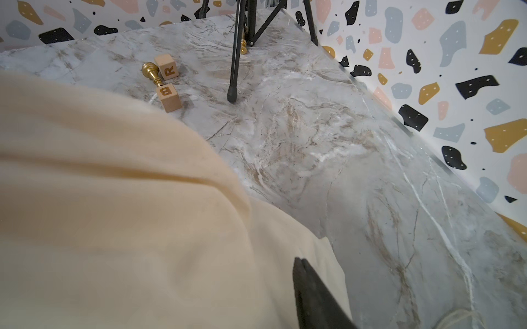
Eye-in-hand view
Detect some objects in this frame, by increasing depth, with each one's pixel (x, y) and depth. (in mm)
- wooden letter block: [167, 94], 311 mm
- gold chess piece: [150, 70], 345 mm
- wooden letter block: [168, 70], 356 mm
- black tripod: [247, 24], 411 mm

